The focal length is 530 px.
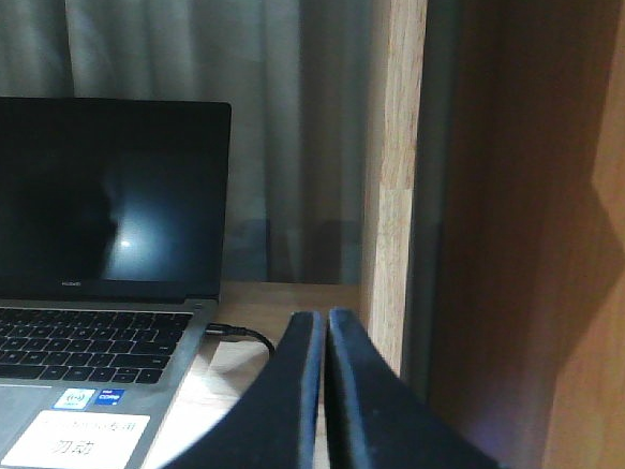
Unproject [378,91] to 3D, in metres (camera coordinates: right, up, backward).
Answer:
(0.040, 0.085, -0.314)

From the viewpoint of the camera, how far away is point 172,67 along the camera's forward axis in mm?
637

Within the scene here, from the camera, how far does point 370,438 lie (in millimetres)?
72

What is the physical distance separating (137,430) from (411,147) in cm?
27.5

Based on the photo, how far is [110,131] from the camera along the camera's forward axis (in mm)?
593

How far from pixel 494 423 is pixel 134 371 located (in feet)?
1.194

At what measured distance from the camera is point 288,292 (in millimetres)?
630

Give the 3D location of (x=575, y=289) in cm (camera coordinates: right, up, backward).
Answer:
(19.1, -4.0, -39.1)

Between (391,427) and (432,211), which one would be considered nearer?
(391,427)

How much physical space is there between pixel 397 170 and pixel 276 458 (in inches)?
8.96

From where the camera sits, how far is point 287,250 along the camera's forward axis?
2.319ft

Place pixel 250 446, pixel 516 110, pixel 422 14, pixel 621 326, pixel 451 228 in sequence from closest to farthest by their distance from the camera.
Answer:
pixel 250 446 → pixel 422 14 → pixel 621 326 → pixel 516 110 → pixel 451 228

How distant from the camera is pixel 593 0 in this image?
14.36 inches

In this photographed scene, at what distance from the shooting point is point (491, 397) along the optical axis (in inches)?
22.58

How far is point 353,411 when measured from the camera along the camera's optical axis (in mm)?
80

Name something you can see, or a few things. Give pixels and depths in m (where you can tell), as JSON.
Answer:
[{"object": "cable", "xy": [242, 332]}, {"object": "laptop", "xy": [98, 246], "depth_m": 0.574}]

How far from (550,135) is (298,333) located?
38.8 centimetres

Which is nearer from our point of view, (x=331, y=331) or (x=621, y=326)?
(x=331, y=331)
